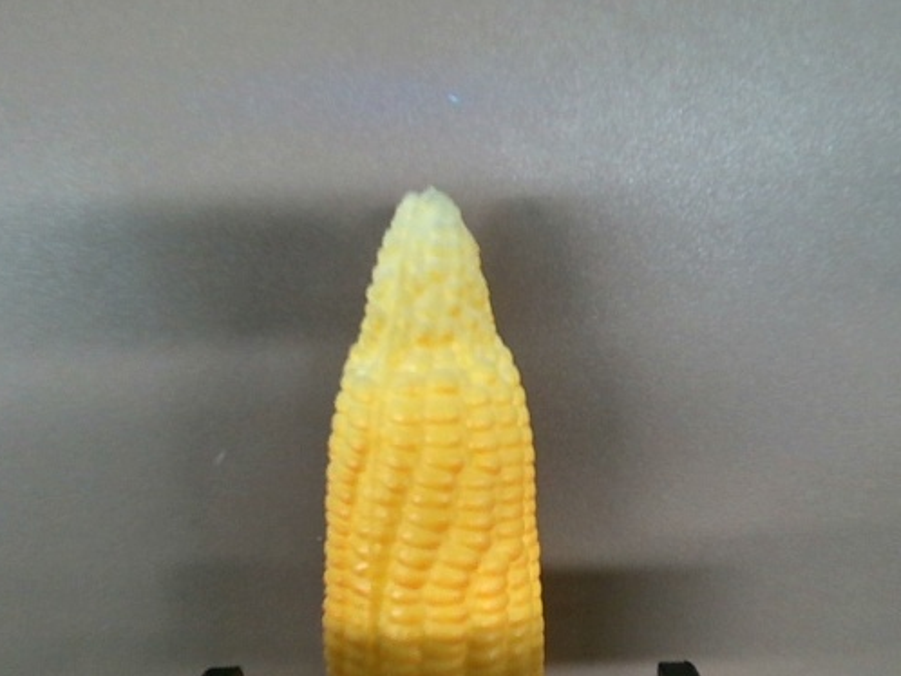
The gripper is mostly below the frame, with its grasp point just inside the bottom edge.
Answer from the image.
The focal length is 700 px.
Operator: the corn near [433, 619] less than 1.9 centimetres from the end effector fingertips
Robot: No
